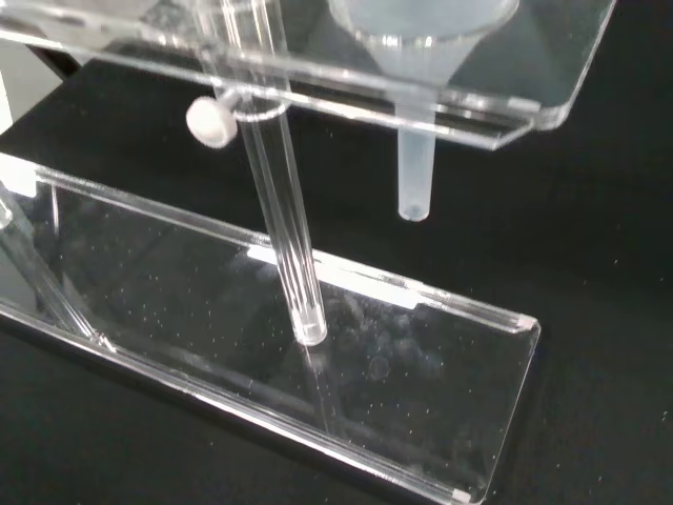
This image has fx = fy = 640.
Determine the physical width of the white screw located at (213, 122).
0.5 inches.

